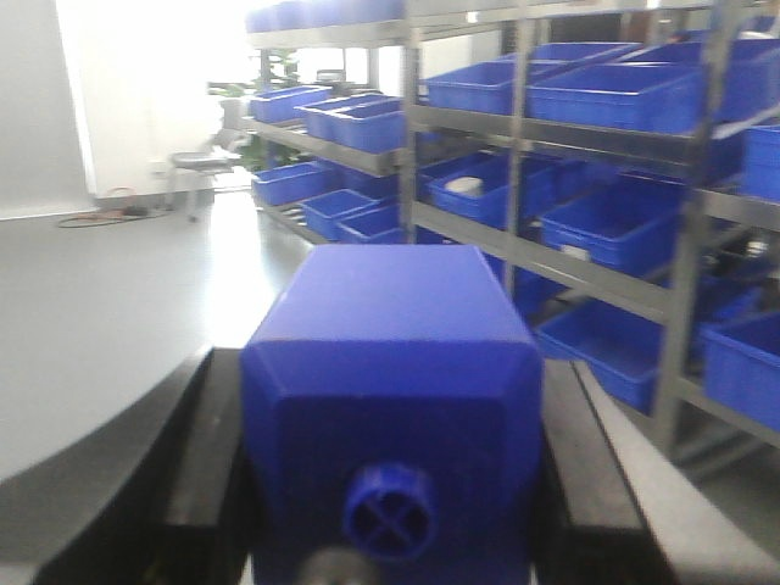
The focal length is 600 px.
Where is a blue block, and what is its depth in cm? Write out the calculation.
Position in the image: (394, 358)
Endpoints: (244, 414), (539, 414)
Size in pixels = 539 − 244 = 295 px
True size ≈ 4.1 cm
Depth = focal length × true size / size in pixels = 600 × 4.1 / 295 = 8.3 cm
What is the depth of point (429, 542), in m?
0.079
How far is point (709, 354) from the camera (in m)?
1.513
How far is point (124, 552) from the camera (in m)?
0.068
